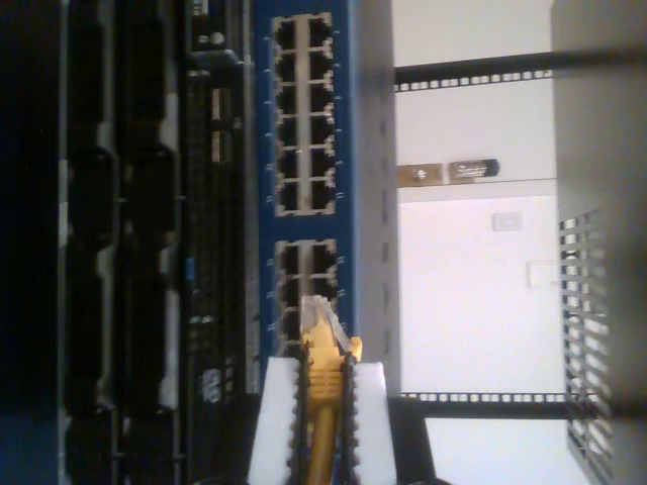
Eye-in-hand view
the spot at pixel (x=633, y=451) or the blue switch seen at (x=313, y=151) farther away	the spot at pixel (x=633, y=451)
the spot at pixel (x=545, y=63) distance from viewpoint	93.7 cm
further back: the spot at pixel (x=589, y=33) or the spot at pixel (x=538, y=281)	the spot at pixel (x=538, y=281)
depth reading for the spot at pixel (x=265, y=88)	27.0 cm
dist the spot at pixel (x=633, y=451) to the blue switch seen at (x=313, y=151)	29.8 cm
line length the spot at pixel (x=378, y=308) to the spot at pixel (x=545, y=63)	73.5 cm
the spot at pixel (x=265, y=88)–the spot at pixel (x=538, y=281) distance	340.7 cm
